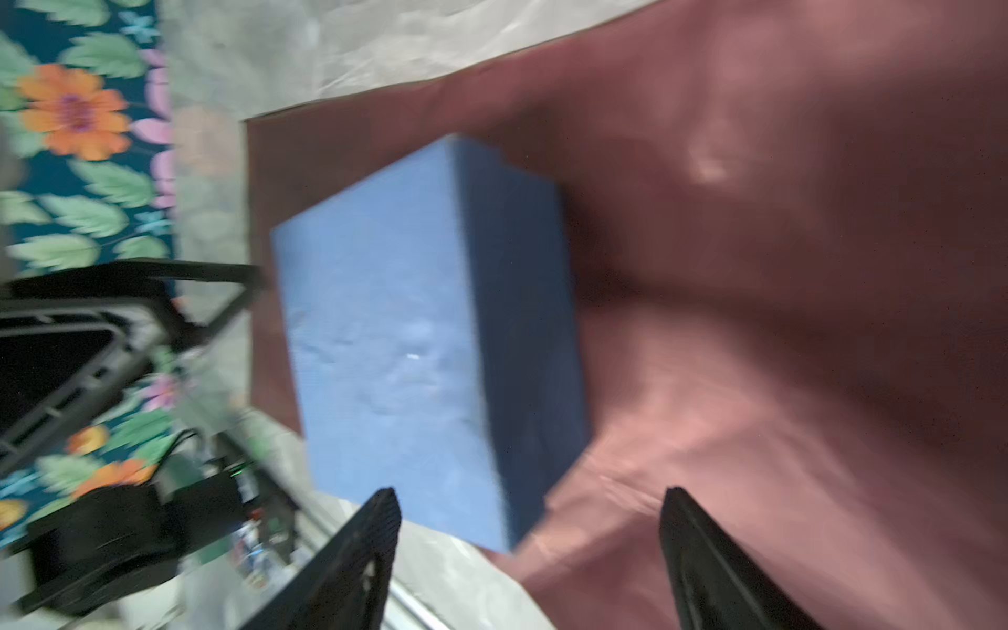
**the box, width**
Edge to edge, the box spans 14 cm.

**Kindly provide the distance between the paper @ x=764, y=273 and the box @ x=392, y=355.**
The Euclidean distance from the paper to the box measures 14 cm.

